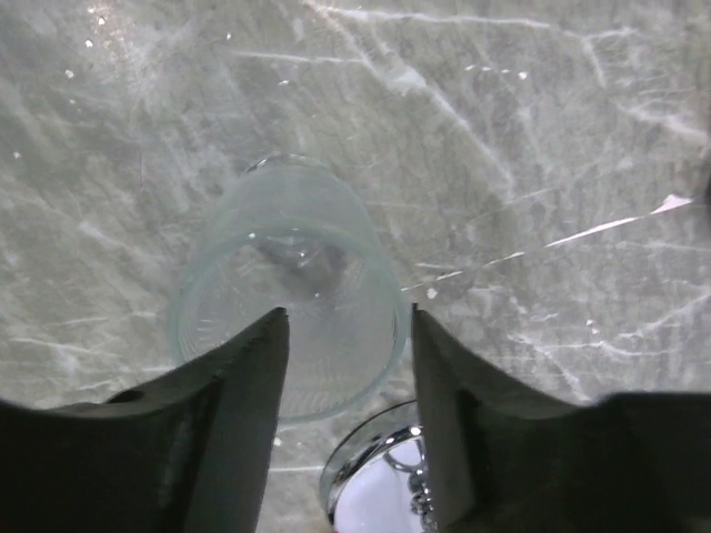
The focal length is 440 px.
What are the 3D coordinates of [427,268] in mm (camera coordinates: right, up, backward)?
(37, -2, -256)

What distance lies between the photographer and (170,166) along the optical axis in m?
0.206

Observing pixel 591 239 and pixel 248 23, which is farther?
pixel 591 239

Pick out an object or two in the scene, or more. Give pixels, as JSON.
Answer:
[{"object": "clear wine glass", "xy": [336, 322]}]

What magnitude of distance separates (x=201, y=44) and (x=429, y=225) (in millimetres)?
142

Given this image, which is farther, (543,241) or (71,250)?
(543,241)

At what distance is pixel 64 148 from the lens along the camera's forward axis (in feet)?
0.639

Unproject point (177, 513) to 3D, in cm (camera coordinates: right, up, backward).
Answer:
(-3.0, -4.0, -6.9)

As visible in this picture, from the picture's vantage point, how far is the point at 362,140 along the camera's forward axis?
21.9 cm

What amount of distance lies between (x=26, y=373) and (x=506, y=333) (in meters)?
0.283

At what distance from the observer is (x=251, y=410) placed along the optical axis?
0.334ft

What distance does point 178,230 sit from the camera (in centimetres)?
21.9

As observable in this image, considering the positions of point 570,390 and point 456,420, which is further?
point 570,390

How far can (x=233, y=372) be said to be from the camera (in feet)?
0.298

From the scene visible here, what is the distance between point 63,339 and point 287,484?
0.571 ft

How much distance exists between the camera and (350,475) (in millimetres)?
293

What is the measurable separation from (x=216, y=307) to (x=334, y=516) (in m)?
0.179

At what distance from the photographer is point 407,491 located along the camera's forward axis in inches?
12.86
